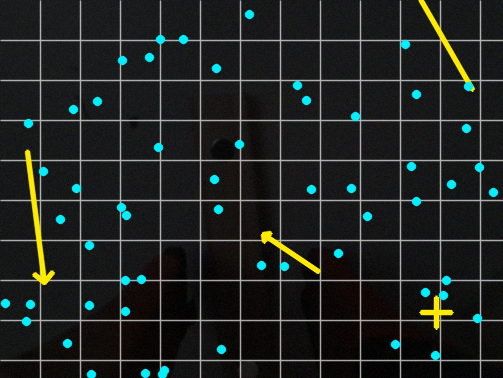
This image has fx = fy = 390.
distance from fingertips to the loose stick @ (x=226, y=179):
1.2 inches
